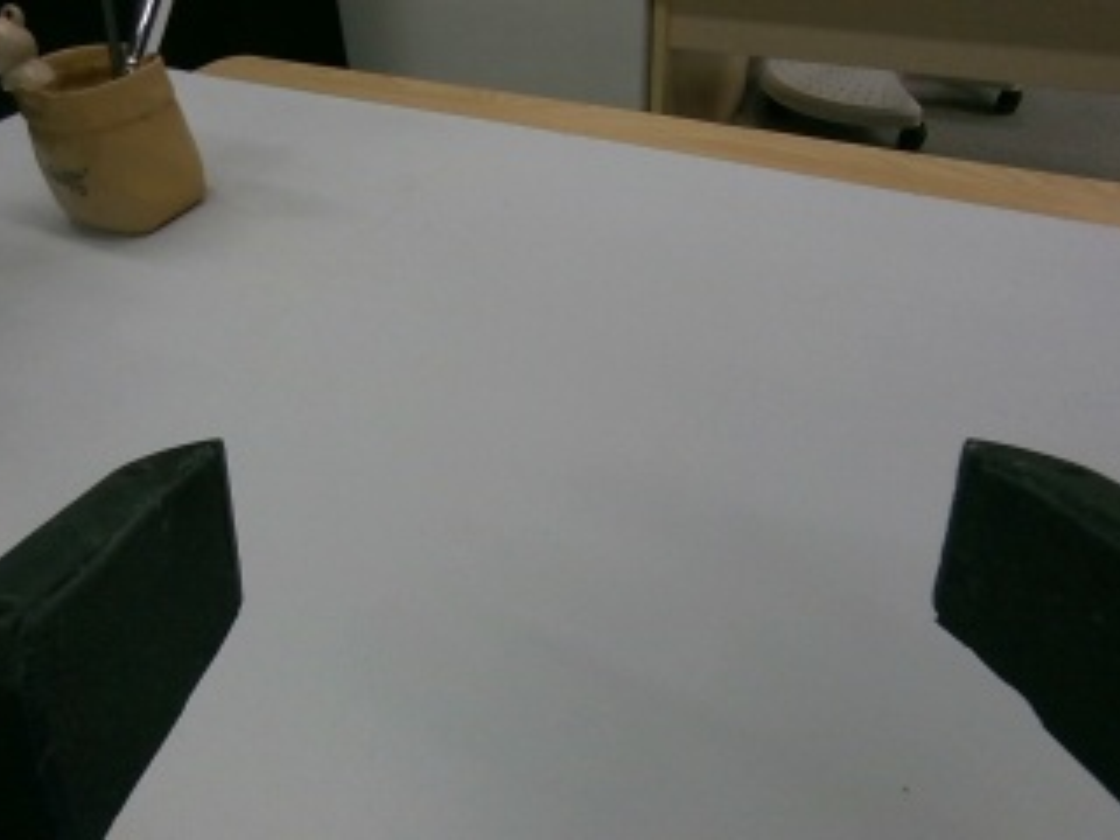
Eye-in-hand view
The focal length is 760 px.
**is the small tan sack-shaped holder thinner than 10 cm across
Return a boolean.**
true

**In this picture, how far from the camera is the small tan sack-shaped holder? Give it in cm. No need to be exact. Number only.**
37

